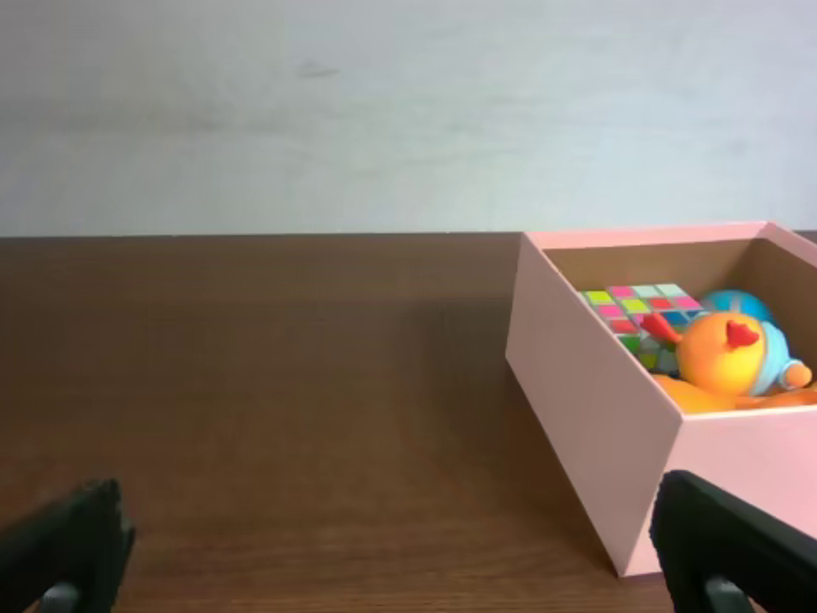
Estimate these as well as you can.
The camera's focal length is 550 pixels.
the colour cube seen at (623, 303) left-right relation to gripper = right
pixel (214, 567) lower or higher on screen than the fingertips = lower
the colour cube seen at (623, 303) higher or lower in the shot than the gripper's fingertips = higher
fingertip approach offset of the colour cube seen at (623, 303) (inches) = 10.7
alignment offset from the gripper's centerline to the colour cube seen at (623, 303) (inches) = right by 6.2 / down by 3.7
